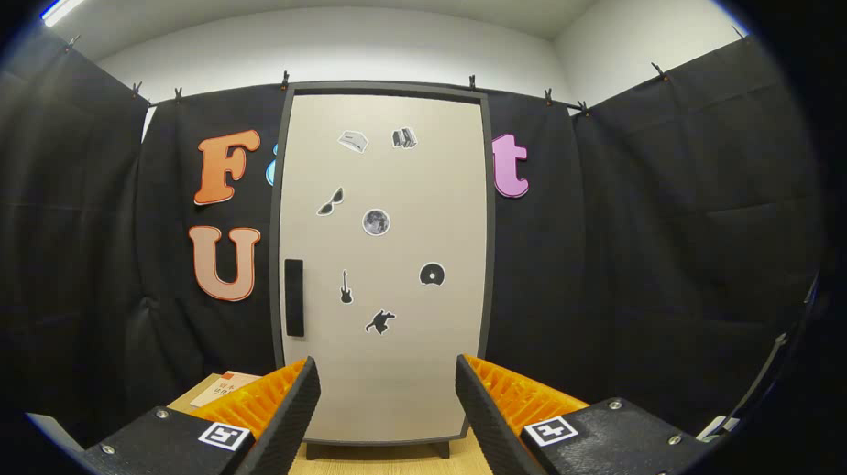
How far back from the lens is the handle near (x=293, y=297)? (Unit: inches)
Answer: 18 inches
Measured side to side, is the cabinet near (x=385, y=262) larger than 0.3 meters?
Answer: yes
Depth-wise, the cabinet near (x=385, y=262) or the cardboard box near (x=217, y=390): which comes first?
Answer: the cabinet
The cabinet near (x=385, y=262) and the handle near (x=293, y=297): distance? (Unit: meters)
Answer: 0.16 meters
